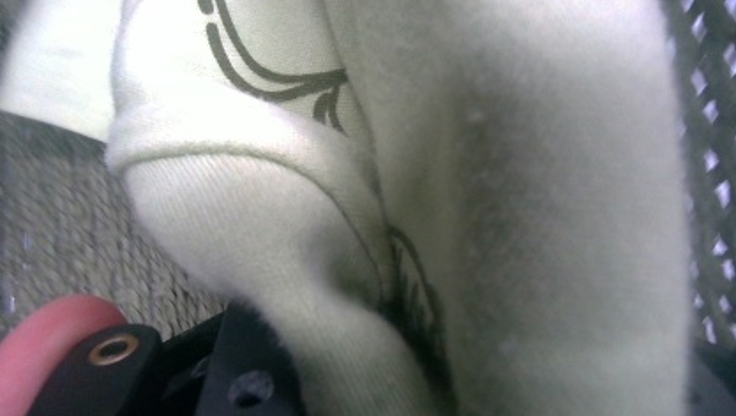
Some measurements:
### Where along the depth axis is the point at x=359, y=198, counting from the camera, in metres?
0.072 metres

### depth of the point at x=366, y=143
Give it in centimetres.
7.6 centimetres

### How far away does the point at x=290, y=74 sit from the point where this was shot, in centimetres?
7.7 centimetres

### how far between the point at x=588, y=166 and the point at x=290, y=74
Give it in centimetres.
5.6 centimetres

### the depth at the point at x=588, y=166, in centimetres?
4.8 centimetres

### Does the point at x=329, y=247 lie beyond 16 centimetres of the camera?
no

